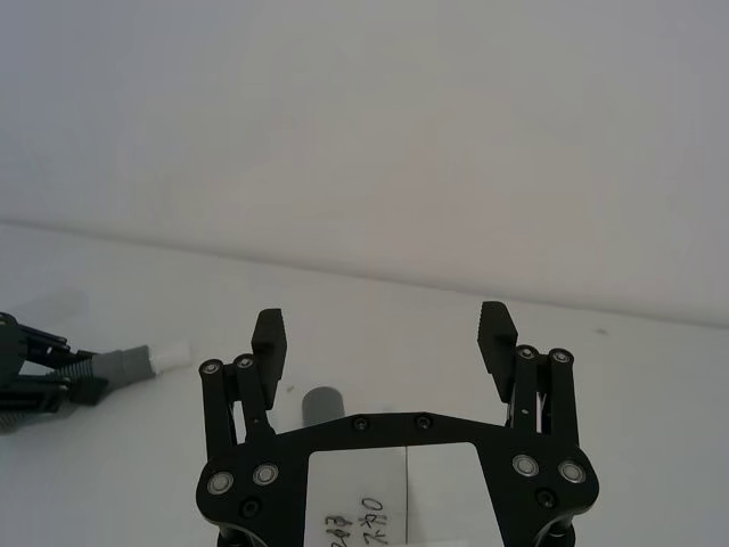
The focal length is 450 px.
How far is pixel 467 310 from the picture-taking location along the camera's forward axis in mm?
386

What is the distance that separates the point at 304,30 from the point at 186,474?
1.067 ft

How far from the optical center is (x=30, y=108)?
43.2 cm

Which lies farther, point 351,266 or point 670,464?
point 351,266

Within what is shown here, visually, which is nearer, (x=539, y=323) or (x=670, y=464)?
(x=670, y=464)

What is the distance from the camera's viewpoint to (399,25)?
0.332 meters

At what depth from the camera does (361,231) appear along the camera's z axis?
1.416 ft

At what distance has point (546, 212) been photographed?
0.388 metres

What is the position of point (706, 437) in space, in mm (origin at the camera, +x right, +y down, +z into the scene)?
(230, 111, 300)

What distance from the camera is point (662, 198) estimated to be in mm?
363

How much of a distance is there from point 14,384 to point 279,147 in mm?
263

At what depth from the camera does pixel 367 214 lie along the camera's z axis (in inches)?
16.64

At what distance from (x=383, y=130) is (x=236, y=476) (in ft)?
1.063

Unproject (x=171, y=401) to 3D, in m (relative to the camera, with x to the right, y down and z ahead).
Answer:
(-0.134, 0.088, 0.306)

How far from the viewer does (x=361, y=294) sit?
40.3cm

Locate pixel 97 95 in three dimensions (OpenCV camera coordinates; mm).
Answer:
(-250, -165, 411)

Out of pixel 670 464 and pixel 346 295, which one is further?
pixel 346 295

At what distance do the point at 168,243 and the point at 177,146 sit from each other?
0.108 metres

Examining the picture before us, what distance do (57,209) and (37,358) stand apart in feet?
0.797

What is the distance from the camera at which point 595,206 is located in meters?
0.377

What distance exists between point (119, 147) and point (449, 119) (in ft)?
1.031
